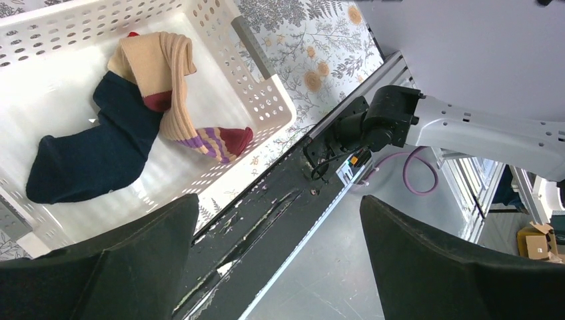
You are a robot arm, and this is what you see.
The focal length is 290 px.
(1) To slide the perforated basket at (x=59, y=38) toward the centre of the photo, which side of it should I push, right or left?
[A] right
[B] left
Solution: B
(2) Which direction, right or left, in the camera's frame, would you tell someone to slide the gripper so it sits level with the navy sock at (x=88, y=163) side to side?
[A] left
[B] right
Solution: A
